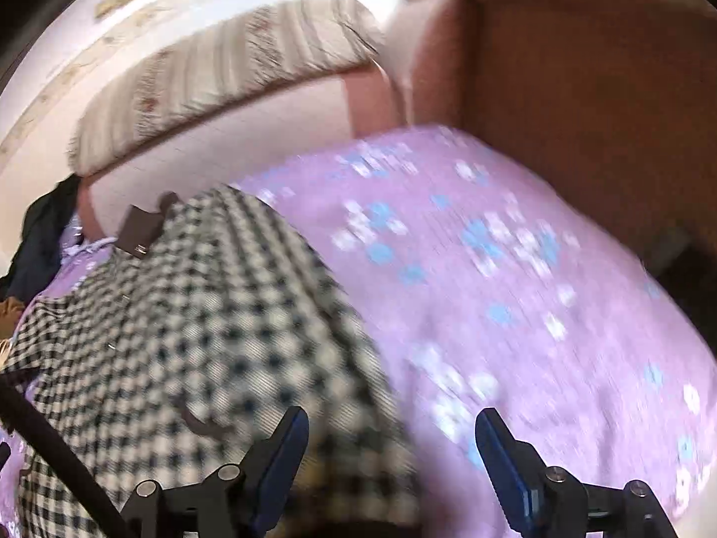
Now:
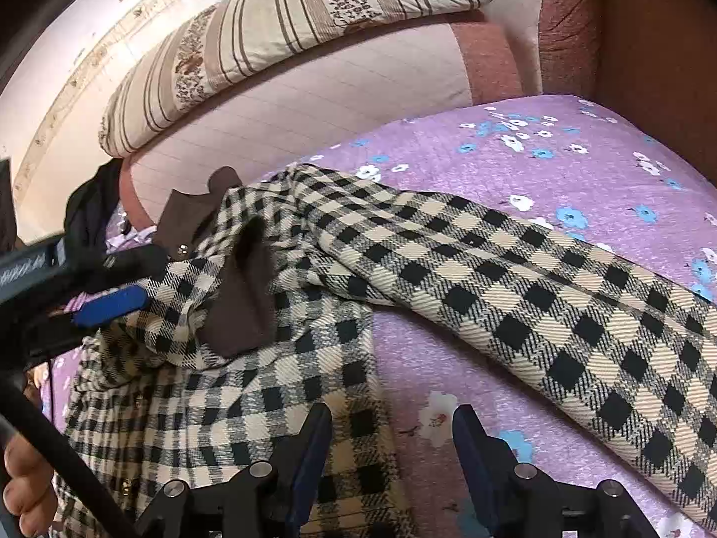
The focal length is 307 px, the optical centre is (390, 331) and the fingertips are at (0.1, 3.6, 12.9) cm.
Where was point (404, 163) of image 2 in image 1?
[288, 190]
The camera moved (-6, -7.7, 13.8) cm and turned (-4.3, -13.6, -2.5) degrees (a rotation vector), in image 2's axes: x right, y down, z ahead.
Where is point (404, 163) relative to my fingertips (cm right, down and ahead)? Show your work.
Same point in image 1: (288, 190)
Lens distortion: too large to triangulate
Depth ≈ 28.1 cm
Right of the camera ≈ 1.4 cm
Down from the camera ≈ -17.2 cm
From the fingertips = (right, down, depth) − fingertips = (1.4, -17.2, 28.1) − (0.1, 3.6, 12.9) = (1.3, -20.8, 15.2) cm
Is that point where the fingertips would close? no
